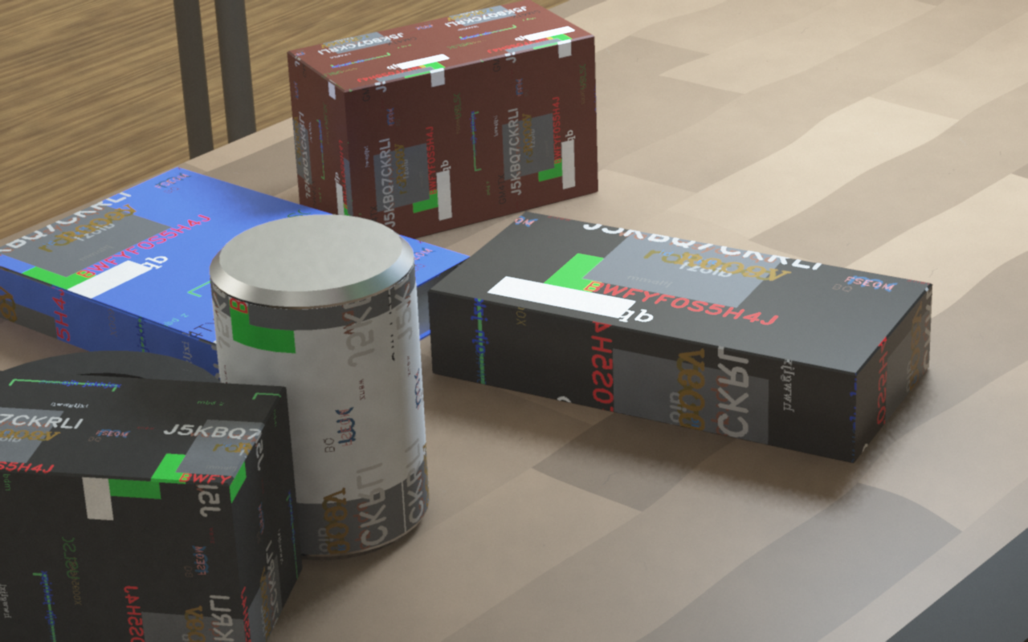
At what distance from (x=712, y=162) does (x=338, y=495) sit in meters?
0.403

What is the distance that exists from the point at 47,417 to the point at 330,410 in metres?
0.099

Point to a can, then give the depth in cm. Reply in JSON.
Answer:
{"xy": [334, 368], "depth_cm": 85.7}

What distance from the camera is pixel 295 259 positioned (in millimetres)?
871

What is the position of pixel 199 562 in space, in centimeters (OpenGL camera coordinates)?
(-10.5, -8.1, -81.1)

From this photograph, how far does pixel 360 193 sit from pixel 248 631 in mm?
342

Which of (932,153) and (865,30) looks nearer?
(932,153)

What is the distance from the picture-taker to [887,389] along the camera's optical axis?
0.965 metres

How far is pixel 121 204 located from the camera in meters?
1.134

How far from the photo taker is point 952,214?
3.780 ft

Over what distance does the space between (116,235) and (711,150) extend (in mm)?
314

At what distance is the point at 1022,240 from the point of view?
112.3 centimetres

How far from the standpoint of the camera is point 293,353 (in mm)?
854

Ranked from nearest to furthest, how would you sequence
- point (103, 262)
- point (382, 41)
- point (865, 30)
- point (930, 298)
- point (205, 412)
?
point (205, 412)
point (930, 298)
point (103, 262)
point (382, 41)
point (865, 30)

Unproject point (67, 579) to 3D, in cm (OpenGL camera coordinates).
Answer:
(-15.1, -8.7, -82.5)

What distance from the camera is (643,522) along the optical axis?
0.911 m

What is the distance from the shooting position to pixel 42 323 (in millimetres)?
1071

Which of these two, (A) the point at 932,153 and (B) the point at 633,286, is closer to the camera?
(B) the point at 633,286
